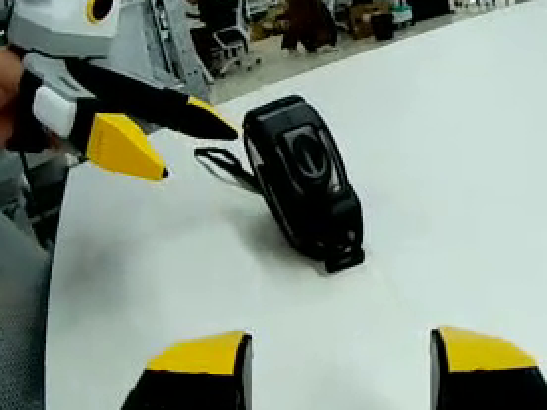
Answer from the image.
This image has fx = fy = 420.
Seen from the camera, pixel (518, 191) lies at a depth of 24.1 cm.
Comparing how far pixel (496, 294) and pixel (540, 38) are from the camera, the nearer is pixel (496, 294).
Straight-line distance, pixel (399, 347) to pixel (496, 294): 5.5 cm.
The nearer to the camera, of pixel (211, 52) and pixel (54, 361), is pixel (54, 361).
Of pixel (399, 347) and pixel (468, 32), the lower depth value goes to pixel (399, 347).
